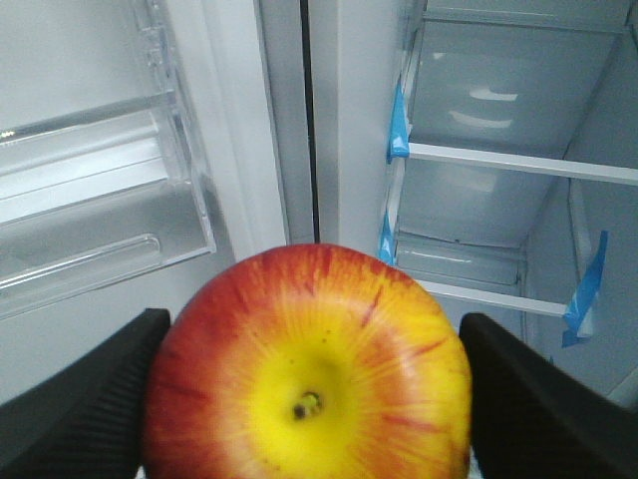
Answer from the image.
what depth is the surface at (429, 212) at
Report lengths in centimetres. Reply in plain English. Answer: The camera sees the surface at (429, 212) at a depth of 111.8 cm.
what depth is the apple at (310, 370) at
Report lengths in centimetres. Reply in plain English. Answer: The camera sees the apple at (310, 370) at a depth of 9.5 cm.
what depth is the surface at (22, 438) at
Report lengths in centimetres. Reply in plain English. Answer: The camera sees the surface at (22, 438) at a depth of 6.5 cm.
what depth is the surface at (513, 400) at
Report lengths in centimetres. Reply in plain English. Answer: The camera sees the surface at (513, 400) at a depth of 9.1 cm.
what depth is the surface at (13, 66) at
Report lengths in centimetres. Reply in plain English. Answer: The camera sees the surface at (13, 66) at a depth of 23.2 cm.
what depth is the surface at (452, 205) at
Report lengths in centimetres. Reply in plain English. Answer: The camera sees the surface at (452, 205) at a depth of 109.2 cm.
